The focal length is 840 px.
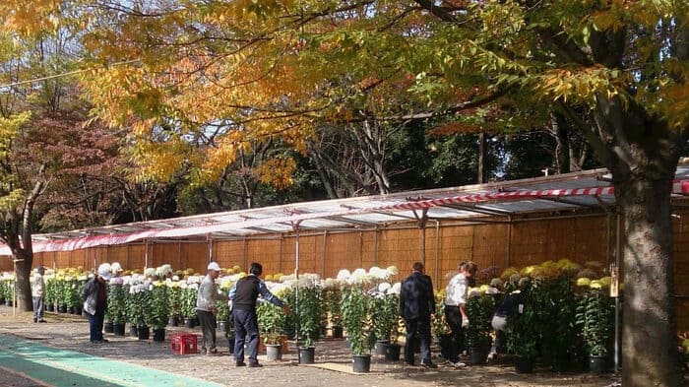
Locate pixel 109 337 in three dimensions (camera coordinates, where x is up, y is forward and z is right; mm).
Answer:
(-3413, 19969, -5575)

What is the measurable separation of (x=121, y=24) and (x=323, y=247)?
39.3 ft

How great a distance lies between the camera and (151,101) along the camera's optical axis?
34.0 feet

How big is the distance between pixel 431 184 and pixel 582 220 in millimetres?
15276

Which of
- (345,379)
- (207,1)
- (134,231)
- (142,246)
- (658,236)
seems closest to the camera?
(658,236)

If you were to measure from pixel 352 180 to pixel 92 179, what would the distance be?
11195 mm

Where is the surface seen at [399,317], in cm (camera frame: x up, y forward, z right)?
(-214, 1454, 94)

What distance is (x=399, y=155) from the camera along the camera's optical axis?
29.2 m

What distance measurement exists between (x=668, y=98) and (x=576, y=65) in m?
1.27

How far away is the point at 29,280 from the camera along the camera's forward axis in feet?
91.5

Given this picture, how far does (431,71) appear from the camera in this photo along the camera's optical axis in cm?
987

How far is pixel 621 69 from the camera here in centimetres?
859

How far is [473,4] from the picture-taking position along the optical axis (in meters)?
9.41

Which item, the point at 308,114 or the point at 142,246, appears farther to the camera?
the point at 142,246

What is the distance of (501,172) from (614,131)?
777 inches

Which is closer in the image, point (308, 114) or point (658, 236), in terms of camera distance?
point (658, 236)

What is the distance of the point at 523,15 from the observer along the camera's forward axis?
340 inches

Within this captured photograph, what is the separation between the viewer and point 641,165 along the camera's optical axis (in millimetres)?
8703

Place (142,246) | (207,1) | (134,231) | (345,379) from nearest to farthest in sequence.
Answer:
(207,1) < (345,379) < (134,231) < (142,246)

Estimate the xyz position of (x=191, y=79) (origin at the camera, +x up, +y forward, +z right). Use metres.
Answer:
(1.87, 13.80, -2.51)

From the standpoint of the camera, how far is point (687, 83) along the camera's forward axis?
736cm

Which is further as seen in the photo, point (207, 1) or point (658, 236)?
point (207, 1)

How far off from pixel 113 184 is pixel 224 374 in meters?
21.4
